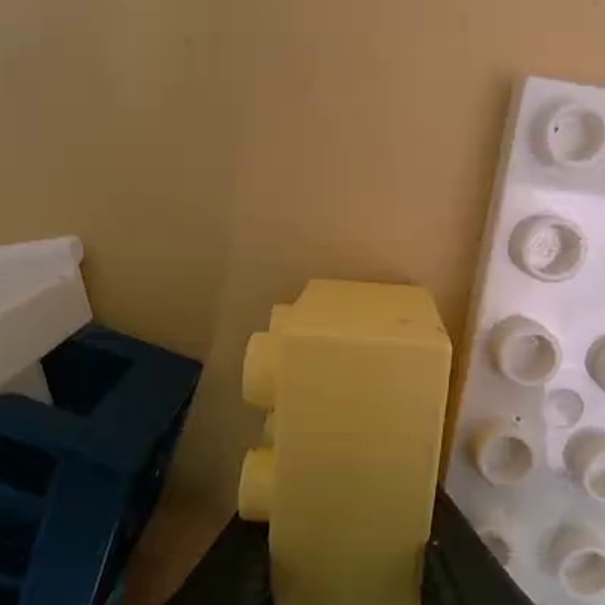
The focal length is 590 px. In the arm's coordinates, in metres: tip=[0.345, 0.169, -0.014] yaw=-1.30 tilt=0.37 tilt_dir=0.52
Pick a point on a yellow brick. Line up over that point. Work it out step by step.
Yellow brick: at (359, 454)
Spot straight below the gripper: (344, 506)
Gap right in the image ≈ 0.004 m
Gap up in the image ≈ 0.017 m
Image right, in the arm's axes = (cos(yaw), sin(yaw)) = (cos(-1.30), sin(-1.30)) = (0.267, -0.964)
Image up, in the arm's axes = (-sin(yaw), cos(yaw)) = (0.964, 0.267)
Move = gap right × image right + gap up × image up = 0.004 × (0.267, -0.964) + 0.017 × (0.964, 0.267) = (0.017, 0.001) m
Target = tip + move = (0.345, 0.169) + (0.017, 0.001) = (0.362, 0.170) m
Length of the move = √(0.017² + 0.001²) = 0.017 m
Lined up to begin with (within 0.02 m)? 0.017 < 0.02, so yes
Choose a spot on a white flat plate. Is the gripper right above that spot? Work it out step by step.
White flat plate: at (599, 334)
Spot straight below the gripper: (344, 506)
Gap right in the image ≈ 0.040 m
Gap up in the image ≈ 0.027 m
Image right, in the arm's axes = (cos(yaw), sin(yaw)) = (cos(-1.30), sin(-1.30)) = (0.267, -0.964)
Image up, in the arm's axes = (-sin(yaw), cos(yaw)) = (0.964, 0.267)
Move = gap right × image right + gap up × image up = 0.040 × (0.267, -0.964) + 0.027 × (0.964, 0.267) = (0.037, -0.031) m
Target = tip + move = (0.345, 0.169) + (0.037, -0.031) = (0.382, 0.138) m
Length of the move = √(0.037² + (-0.031)²) = 0.048 m
Lined up (within 0.02 m)? 0.048 ≥ 0.02, so no
